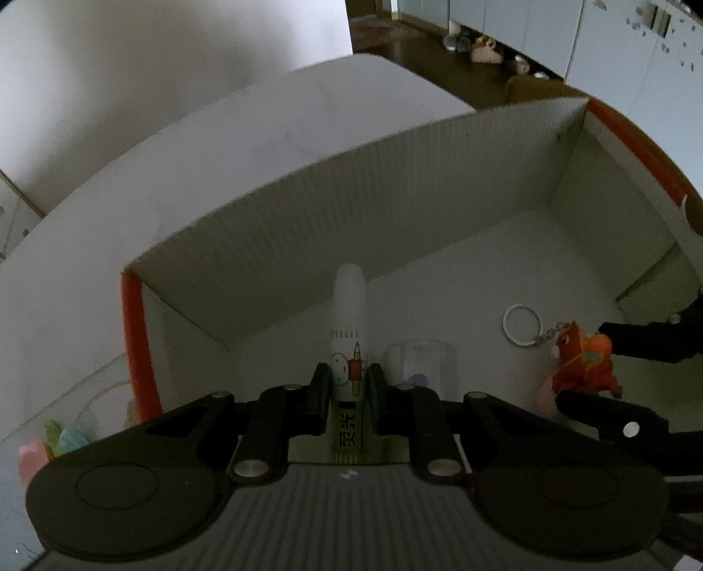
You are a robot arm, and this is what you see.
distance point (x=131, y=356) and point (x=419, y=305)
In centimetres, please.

16 centimetres

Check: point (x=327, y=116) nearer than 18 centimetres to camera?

no

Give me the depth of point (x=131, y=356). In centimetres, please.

10 centimetres

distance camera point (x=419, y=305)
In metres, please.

0.20 metres

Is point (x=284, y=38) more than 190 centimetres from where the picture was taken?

no

